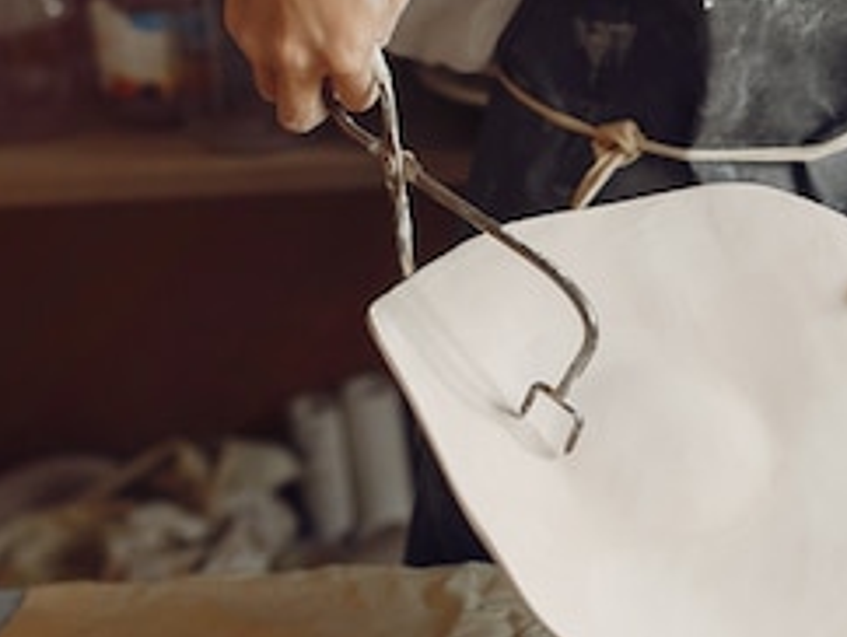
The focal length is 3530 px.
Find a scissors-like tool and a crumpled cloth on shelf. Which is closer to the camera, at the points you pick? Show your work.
Scissors-like tool: pixel (484, 222), depth ≈ 208.8 cm
Crumpled cloth on shelf: pixel (120, 519), depth ≈ 327.3 cm
Comparison: 208.8 < 327.3
Answer: scissors-like tool
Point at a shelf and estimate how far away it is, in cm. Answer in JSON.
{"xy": [106, 173], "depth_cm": 300.9}
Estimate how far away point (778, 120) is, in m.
2.433
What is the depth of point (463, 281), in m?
2.102
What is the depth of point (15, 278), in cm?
339.9
